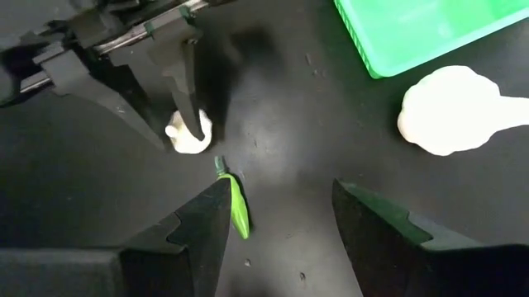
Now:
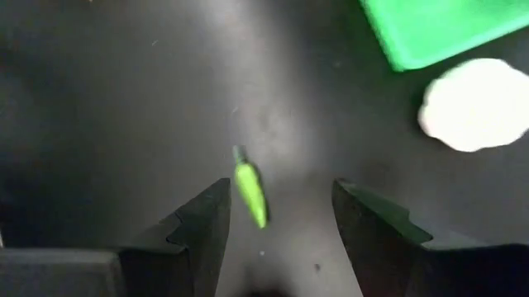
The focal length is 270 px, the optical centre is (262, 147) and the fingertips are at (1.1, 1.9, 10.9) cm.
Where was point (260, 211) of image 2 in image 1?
[243, 221]
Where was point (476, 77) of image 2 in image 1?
[446, 84]
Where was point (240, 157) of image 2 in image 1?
[222, 168]
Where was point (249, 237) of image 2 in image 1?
[233, 247]
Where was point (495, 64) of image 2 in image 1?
[463, 71]
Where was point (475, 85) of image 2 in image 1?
[446, 91]
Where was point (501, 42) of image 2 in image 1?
[466, 49]
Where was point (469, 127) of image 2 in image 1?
[442, 132]
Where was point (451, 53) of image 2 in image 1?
[423, 60]
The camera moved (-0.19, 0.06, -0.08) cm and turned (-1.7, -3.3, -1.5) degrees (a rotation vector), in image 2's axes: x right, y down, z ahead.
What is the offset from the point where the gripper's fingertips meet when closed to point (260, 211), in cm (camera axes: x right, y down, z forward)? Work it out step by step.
Match in image 1: (243, 221)
Lens distortion: small
Without the rotation = (243, 221) rotated by (1.7, 3.3, 1.5) degrees = (257, 212)
Shift in x = 257 - 260 = -3 px, too small to triangulate
Estimated depth: about 21.3 cm
Right of the camera = (x - centre x) * depth / focal length = (260 - 262) * 21.3 / 270 = -0.2 cm
Down from the camera = (y - centre y) * depth / focal length = (211 - 147) * 21.3 / 270 = 5.0 cm
Offset = (right, down, depth) - fingertips = (-0.2, 5.0, 21.3) - (1.1, 1.9, 10.9) = (-1.3, 3.1, 10.4) cm
Would closing now pinch that exact spot? no
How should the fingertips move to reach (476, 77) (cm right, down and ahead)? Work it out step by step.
Match in image 1: (446, 84)
Lens distortion: small
Without the rotation = (446, 84) rotated by (1.7, 3.3, 1.5) degrees = (473, 78)
Shift in x = 473 - 476 = -3 px, too small to triangulate
Estimated depth: about 16.1 cm
Right of the camera: about 13.0 cm
Down from the camera: about -4.2 cm
Offset = (right, down, depth) - fingertips = (13.0, -4.2, 16.1) - (1.1, 1.9, 10.9) = (11.9, -6.1, 5.2) cm
Would closing now pinch that exact spot? no
